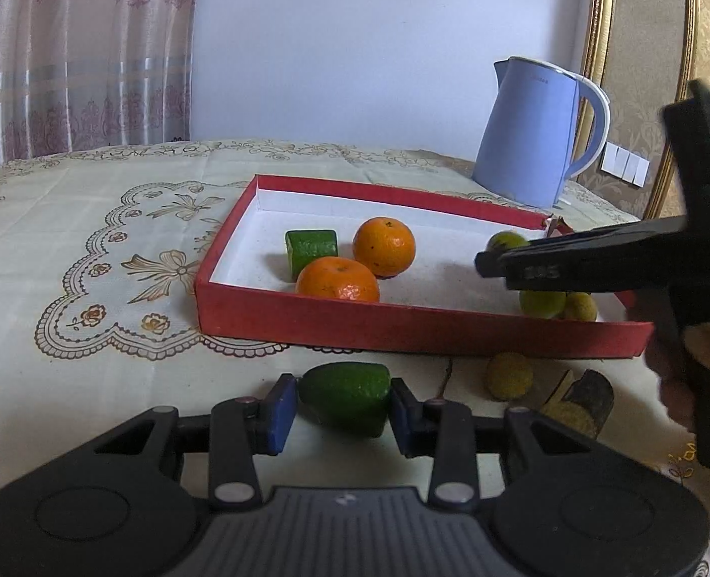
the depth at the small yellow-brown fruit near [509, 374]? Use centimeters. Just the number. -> 17.5
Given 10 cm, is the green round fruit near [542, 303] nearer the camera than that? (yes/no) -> No
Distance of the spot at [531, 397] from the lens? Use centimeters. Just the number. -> 18.7
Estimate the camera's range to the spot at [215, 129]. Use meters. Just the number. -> 1.149
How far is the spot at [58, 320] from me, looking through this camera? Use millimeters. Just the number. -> 174
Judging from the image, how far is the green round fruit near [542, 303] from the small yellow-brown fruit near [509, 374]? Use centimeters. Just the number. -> 8.8
